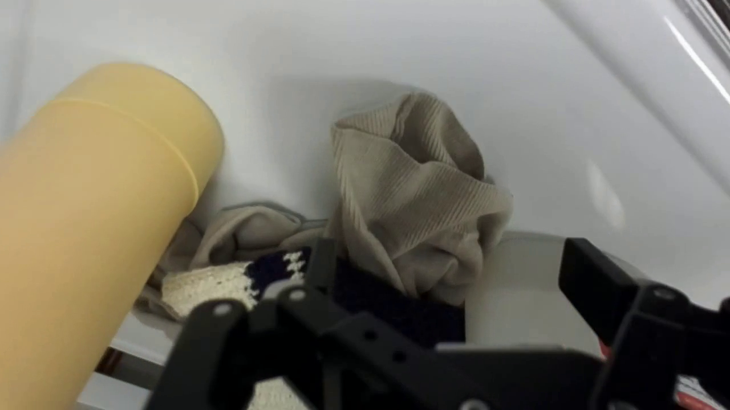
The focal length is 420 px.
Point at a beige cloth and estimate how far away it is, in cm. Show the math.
Location: (410, 188)
Endpoints: (345, 252), (481, 154)
Size in the image = √((481 - 345)² + (252 - 154)²) = 168 px
Physical size ≈ 10.7 cm
Distance from the camera = focal length × physical size / size in the image = 420 × 10.7 / 168 = 26.8 cm
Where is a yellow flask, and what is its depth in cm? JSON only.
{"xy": [102, 210], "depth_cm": 19.7}
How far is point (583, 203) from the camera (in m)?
0.280
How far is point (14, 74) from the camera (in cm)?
26.8
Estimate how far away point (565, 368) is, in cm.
9.0
